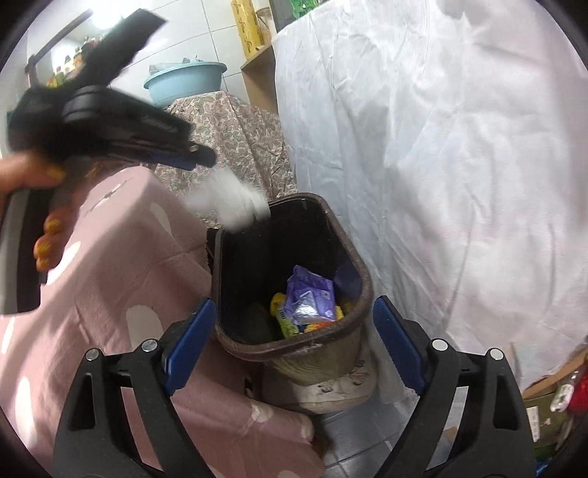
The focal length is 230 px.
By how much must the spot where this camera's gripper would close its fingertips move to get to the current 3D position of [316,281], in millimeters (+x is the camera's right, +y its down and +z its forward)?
(49, 65, 383)

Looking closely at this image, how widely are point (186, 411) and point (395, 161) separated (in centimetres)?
33.7

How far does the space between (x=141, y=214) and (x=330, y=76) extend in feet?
1.093

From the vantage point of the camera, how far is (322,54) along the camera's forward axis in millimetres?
296

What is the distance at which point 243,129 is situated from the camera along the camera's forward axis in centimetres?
71.5

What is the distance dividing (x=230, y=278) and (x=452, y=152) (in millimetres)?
368

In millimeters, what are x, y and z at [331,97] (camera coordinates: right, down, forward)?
(65, -249, 344)

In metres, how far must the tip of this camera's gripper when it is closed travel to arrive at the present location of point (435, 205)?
0.154

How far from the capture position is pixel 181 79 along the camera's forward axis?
58.0cm

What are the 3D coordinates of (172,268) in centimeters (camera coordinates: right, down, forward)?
(-14.7, 3.7, 24.2)

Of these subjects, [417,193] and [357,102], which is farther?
[357,102]

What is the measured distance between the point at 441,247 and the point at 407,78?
171mm

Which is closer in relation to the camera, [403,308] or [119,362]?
[119,362]

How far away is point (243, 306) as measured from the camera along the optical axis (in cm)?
41.7

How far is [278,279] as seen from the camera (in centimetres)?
55.9

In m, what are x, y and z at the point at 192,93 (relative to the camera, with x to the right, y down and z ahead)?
(-0.371, -0.523, 0.637)

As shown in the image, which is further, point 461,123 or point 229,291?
point 229,291

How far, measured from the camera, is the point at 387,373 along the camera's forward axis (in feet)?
1.262

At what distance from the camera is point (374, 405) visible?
52.2cm

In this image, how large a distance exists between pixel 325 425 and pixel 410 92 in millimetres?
798

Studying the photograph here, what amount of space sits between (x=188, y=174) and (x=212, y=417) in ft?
2.418

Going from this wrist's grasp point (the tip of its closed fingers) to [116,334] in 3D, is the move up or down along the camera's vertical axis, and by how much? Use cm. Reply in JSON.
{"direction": "down", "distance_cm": 3.8}

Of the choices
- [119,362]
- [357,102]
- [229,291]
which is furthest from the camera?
[229,291]

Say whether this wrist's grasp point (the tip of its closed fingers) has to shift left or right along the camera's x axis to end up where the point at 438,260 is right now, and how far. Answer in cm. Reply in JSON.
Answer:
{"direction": "right", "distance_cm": 14.0}

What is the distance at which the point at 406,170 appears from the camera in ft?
0.672

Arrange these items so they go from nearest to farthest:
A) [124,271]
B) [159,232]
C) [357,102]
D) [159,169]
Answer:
[124,271], [159,232], [357,102], [159,169]

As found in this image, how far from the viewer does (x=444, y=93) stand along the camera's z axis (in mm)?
135
